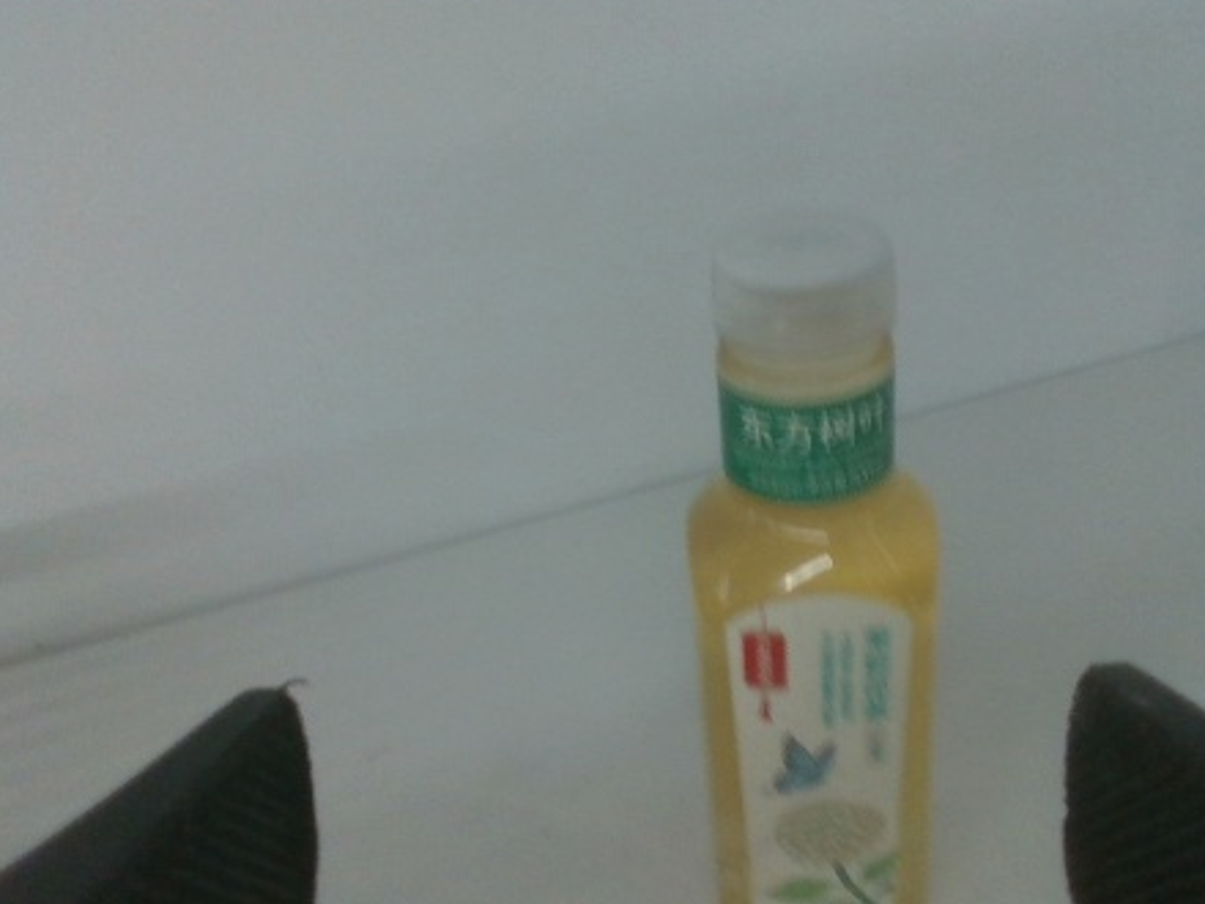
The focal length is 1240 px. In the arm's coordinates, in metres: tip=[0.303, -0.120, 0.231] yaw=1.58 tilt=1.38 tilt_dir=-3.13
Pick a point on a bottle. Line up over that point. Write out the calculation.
Bottle: pixel (814, 524)
Spot straight below the gripper: below the image
Error right in the image ≈ 0.032 m
Error up in the image ≈ 0.147 m
Image right, in the arm's axes = (cos(yaw), sin(yaw)) = (cos(1.58), sin(1.58)) = (-0.009, 1.000)
Image up, in the arm's axes = (-sin(yaw), cos(yaw)) = (-1.000, -0.009)
Move = error right × image right + error up × image up = 0.032 × (-0.009, 1.000) + 0.147 × (-1.000, -0.009) = (-0.147, 0.031) m
New position = tip + move = (0.303, -0.120) + (-0.147, 0.031) = (0.156, -0.089) m
Distance to move = √((-0.147)² + 0.031²) = 0.150 m
Lined up before moving (within 0.02 m)? 0.150 ≥ 0.02, so no
